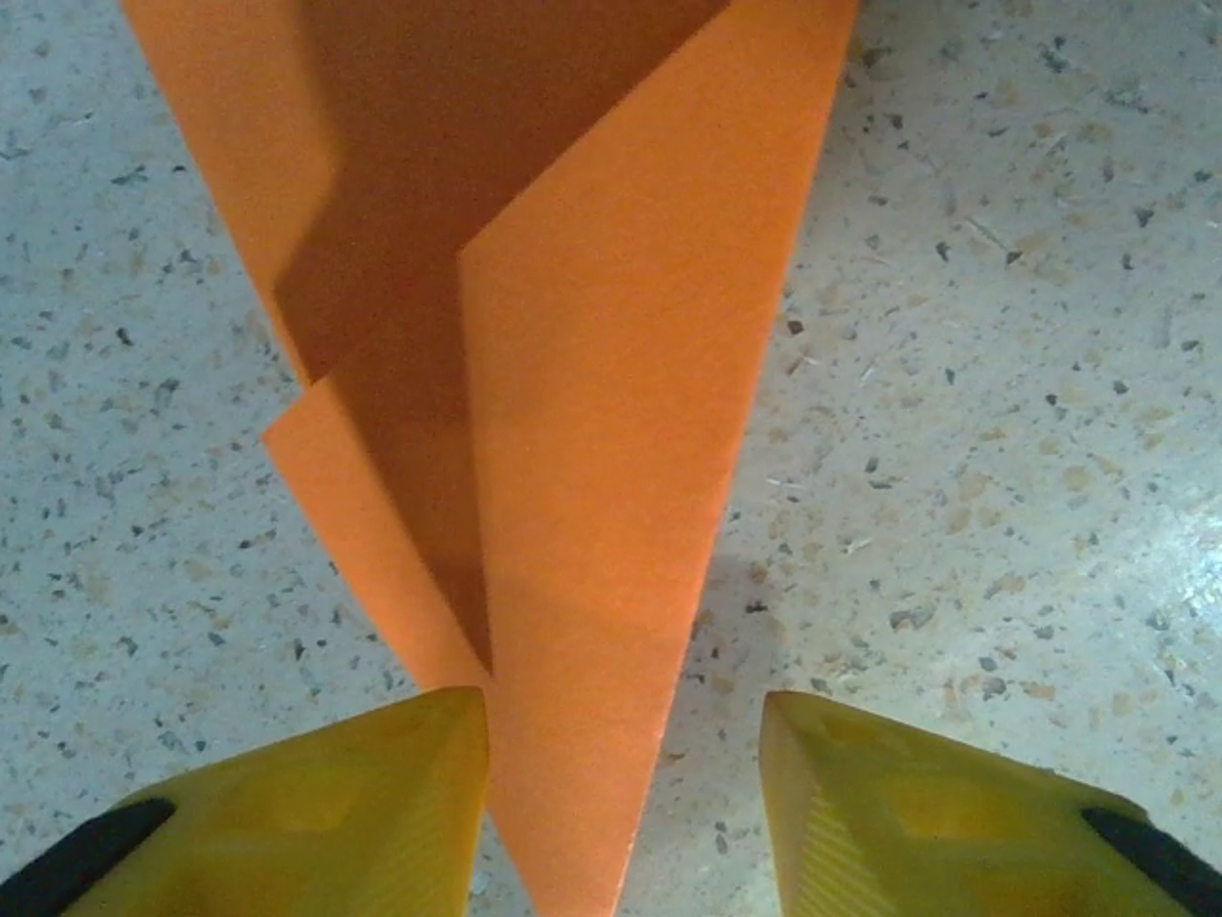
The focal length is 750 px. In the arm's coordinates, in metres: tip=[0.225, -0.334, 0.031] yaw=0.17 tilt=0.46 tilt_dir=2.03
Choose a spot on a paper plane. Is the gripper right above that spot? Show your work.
Paper plane: pixel (573, 383)
Going straight down, the gripper lands at: (638, 682)
Offset right in the picture ~ -0.009 m
Offset up in the picture ~ 0.045 m
Picture right, in the arm's axes = (cos(yaw), sin(yaw)) = (cos(0.17), sin(0.17)) = (0.986, 0.169)
Picture up, in the arm's axes = (-sin(yaw), cos(yaw)) = (-0.169, 0.986)
Move = offset right * picture right + offset up * picture up = -0.009 * (0.986, 0.169) + 0.045 * (-0.169, 0.986) = (-0.016, 0.043) m
Target = tip + move = (0.225, -0.334) + (-0.016, 0.043) = (0.209, -0.291) m
Length of the move = sqrt((-0.016)**2 + 0.043**2) = 0.046 m
Lined up (within 0.02 m)? 0.046 >= 0.02, so no
